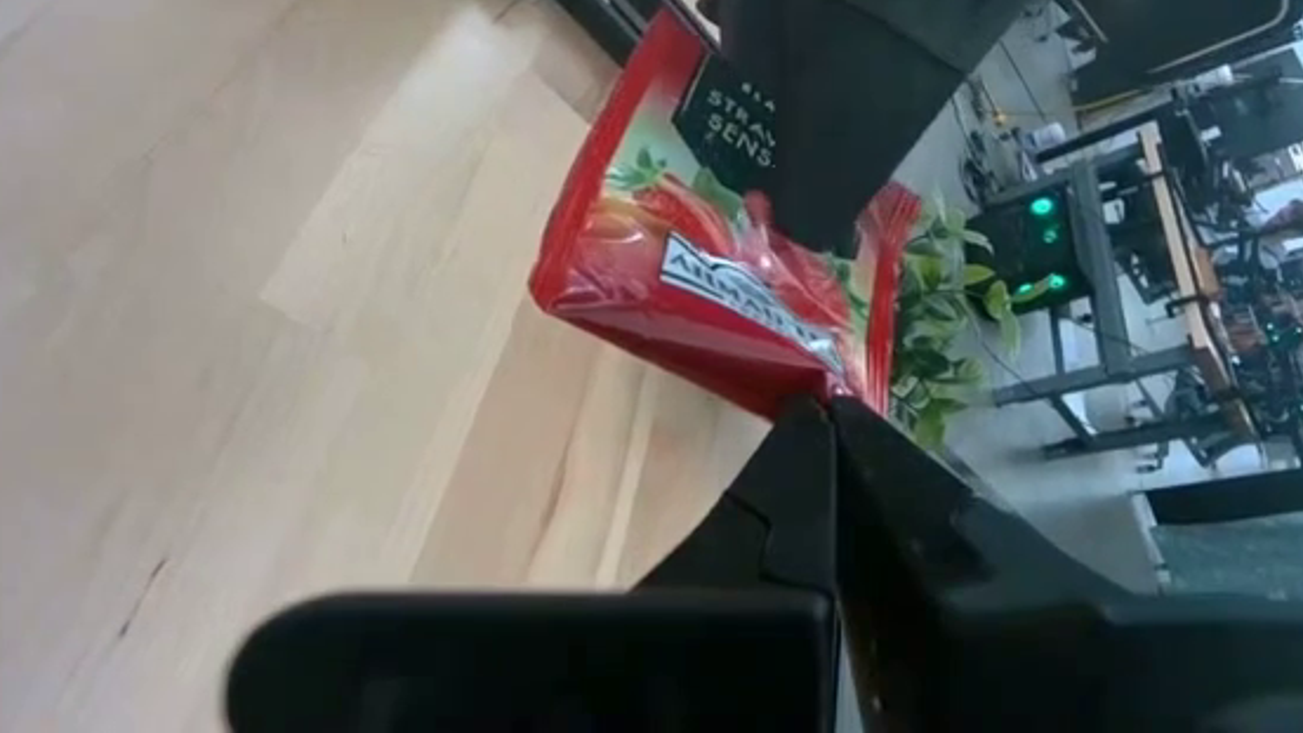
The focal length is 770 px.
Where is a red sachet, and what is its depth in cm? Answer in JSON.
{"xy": [672, 272], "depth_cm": 11.2}
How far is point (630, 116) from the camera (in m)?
0.125
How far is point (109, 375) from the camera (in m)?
0.223
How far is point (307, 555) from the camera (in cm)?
25.3
